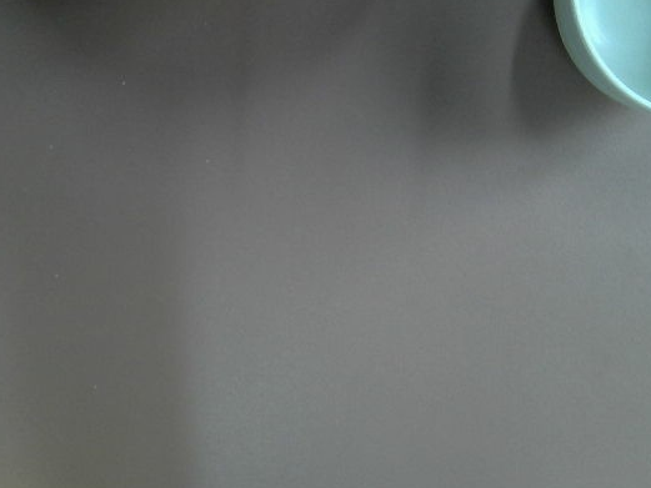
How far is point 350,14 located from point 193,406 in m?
0.230

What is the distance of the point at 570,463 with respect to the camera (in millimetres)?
350

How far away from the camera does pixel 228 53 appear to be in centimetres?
29.9

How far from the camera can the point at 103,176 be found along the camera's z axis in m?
0.301

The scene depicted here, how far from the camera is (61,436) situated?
1.041ft

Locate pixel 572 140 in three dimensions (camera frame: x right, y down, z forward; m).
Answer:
(0.137, -0.057, 0.324)

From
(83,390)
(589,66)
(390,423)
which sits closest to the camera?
(589,66)

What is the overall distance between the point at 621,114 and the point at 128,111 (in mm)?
268

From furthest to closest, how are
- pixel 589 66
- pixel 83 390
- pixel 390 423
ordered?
pixel 390 423 → pixel 83 390 → pixel 589 66

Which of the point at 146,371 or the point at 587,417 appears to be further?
the point at 587,417

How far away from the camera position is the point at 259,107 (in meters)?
0.304

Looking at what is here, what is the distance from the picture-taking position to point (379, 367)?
33.0cm

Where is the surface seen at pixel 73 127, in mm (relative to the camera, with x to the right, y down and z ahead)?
(-131, -60, 296)

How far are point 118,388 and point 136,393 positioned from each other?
0.035 feet

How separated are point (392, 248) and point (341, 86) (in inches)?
3.64

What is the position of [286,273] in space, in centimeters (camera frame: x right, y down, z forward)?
(-2.1, 1.7, 31.8)

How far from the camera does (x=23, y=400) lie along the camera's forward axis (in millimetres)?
313

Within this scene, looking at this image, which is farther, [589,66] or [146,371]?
[146,371]

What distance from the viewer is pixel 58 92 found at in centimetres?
29.3

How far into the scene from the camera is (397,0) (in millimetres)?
304

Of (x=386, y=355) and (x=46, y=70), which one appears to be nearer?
(x=46, y=70)

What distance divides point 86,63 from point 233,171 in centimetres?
9.2

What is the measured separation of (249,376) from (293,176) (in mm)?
114
